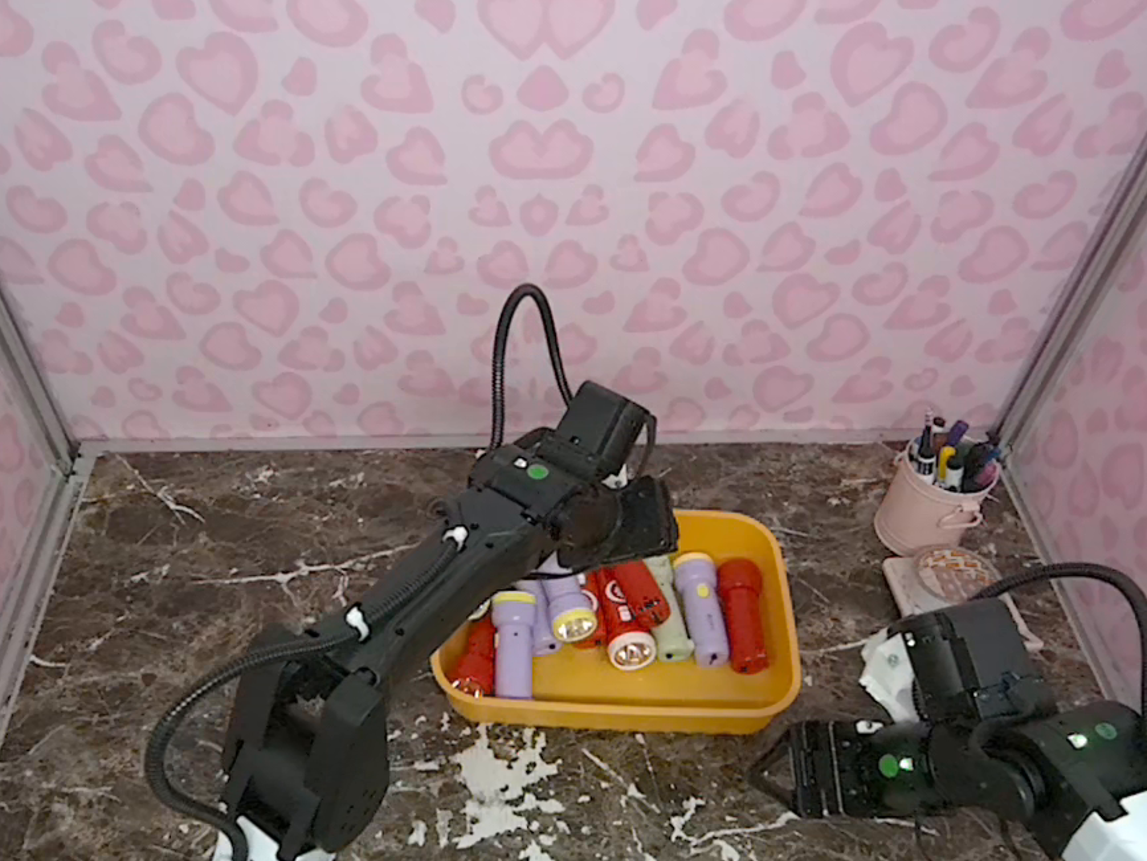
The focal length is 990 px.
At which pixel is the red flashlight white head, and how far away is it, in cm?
(633, 645), 100.4 cm
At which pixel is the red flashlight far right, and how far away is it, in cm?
(742, 582), 104.7 cm
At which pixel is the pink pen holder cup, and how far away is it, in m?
(917, 517), 1.054 m
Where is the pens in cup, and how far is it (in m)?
(946, 455), 1.023 m
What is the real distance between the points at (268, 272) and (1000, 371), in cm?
87.3
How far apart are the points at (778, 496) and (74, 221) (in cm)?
83.8
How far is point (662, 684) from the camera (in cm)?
99.0
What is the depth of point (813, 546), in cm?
113.0
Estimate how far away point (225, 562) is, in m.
1.125
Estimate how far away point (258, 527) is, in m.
1.154
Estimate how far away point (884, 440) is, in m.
1.243
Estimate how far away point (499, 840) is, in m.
0.909
